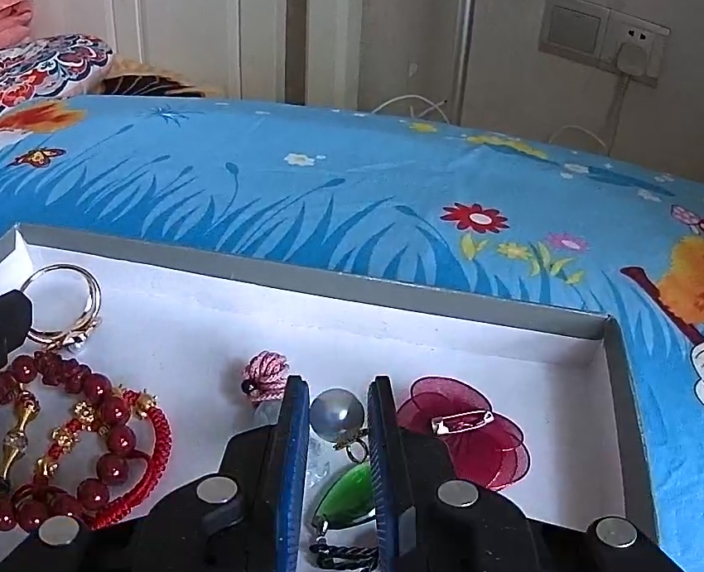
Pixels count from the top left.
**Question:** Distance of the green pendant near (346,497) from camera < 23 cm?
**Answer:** yes

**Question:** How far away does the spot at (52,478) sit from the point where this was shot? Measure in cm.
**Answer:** 15.1 cm

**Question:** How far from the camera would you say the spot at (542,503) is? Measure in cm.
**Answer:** 15.9 cm

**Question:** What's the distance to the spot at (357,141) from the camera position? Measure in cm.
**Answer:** 36.7 cm

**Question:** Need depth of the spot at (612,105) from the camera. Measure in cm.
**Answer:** 61.1 cm

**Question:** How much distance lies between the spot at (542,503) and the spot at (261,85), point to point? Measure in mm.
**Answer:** 775 mm

